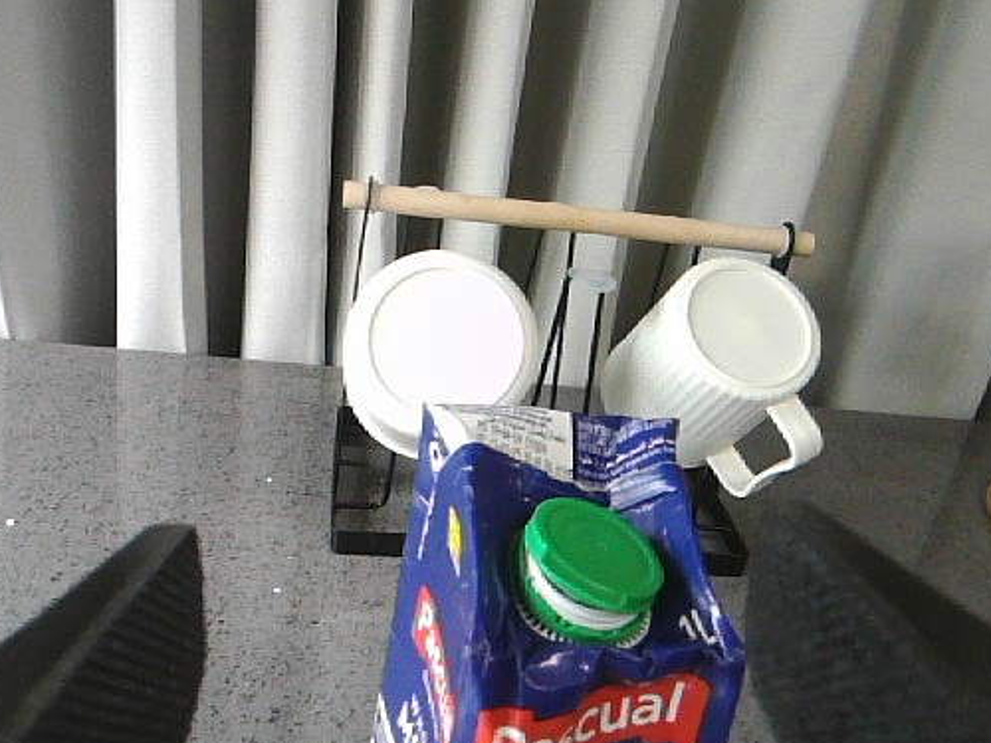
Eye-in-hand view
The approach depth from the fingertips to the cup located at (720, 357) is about 31.8cm.
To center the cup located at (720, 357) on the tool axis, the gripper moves 10.9cm to the right and 9.4cm down.
